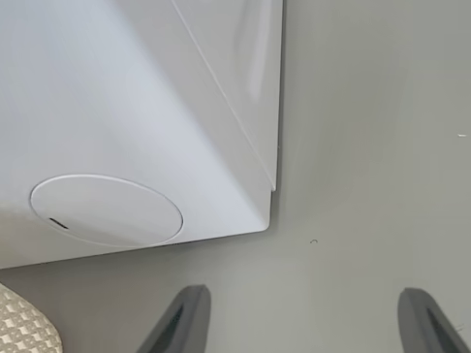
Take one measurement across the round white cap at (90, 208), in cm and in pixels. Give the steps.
Actual span ≈ 10.4 cm
Opposite edges: (29, 199), (183, 223)
Span in pixels = √((183 − 29)² + (223 − 199)²) = 156 px
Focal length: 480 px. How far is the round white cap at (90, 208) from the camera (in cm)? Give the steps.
Depth = focal length × actual span / span in pixels = 480 × 10.4 / 156 = 32.0 cm
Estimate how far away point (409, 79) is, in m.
0.414
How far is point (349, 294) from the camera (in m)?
0.338
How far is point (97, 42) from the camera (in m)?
0.208
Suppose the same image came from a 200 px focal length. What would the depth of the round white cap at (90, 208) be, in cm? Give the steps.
Depth = focal length × actual span / span in pixels = 200 × 10.4 / 156 = 13.3 cm
